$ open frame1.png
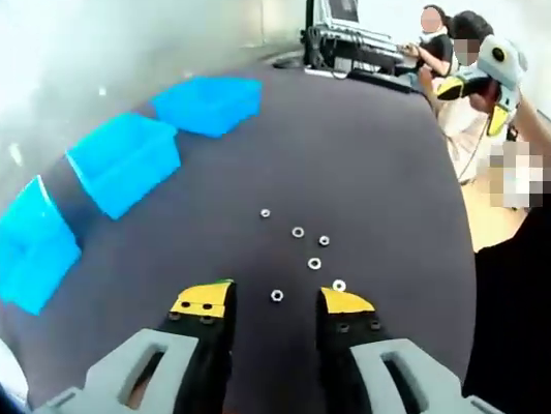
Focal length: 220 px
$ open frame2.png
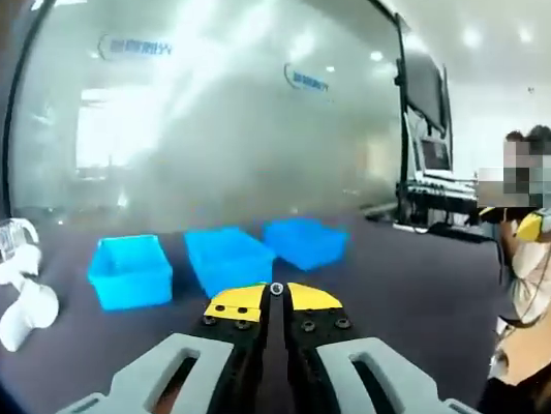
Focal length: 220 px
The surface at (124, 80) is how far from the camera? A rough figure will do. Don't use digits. four hundred sixteen millimetres
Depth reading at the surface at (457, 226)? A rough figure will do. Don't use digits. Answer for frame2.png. five hundred twenty-one millimetres
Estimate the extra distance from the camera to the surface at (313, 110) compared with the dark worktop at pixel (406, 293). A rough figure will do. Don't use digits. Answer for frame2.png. five hundred nine millimetres
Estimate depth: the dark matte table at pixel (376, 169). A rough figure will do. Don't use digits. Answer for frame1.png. two hundred fifty-two millimetres
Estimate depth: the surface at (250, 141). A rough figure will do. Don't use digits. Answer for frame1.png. two hundred ninety-five millimetres
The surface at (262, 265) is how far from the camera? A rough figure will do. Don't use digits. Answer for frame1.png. one hundred seventy-two millimetres
